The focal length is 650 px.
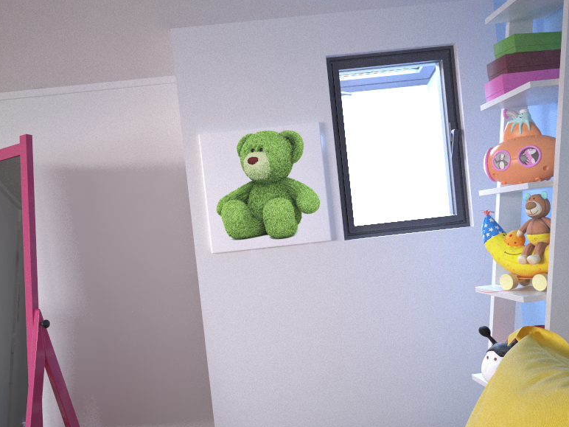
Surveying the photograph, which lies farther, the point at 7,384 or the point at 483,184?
the point at 483,184

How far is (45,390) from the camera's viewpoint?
2.70 m

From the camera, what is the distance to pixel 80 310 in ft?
8.93

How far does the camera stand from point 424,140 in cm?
257

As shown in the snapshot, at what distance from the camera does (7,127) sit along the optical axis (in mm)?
2718

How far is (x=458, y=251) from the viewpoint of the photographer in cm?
251

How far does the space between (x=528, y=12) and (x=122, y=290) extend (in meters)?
1.84

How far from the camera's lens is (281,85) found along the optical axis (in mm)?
2463

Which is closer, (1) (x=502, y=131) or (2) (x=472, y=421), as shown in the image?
(2) (x=472, y=421)

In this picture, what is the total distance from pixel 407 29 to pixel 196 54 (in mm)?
793

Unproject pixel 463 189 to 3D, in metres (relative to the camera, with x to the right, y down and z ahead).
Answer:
(0.68, -0.09, 2.56)

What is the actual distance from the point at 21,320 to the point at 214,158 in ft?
2.93

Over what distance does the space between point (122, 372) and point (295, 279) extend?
2.95 feet

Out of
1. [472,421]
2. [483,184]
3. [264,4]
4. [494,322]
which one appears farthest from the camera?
[483,184]

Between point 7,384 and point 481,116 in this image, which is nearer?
point 7,384

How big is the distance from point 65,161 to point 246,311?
103cm

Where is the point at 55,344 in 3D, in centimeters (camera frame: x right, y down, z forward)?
(-98, 56, 271)

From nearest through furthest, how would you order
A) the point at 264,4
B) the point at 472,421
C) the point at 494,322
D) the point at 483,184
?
1. the point at 472,421
2. the point at 494,322
3. the point at 264,4
4. the point at 483,184

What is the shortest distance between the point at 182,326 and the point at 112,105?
982 mm

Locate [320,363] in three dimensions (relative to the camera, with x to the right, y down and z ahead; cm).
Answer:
(14, 57, 244)

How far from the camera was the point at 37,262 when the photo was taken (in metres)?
2.71

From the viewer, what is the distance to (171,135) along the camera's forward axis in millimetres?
2783

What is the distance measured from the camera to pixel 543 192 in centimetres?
189
